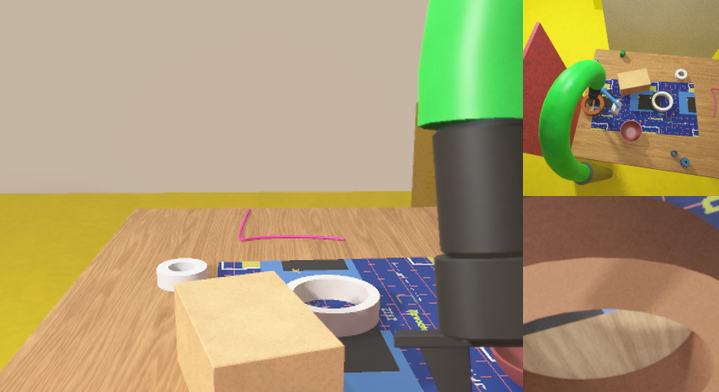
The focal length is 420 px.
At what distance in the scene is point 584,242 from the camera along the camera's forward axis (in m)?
0.094

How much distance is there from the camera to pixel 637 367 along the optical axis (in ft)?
0.572

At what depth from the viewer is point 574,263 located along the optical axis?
0.092m

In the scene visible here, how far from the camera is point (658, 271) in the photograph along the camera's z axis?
9.6cm

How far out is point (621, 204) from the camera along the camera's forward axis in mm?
104
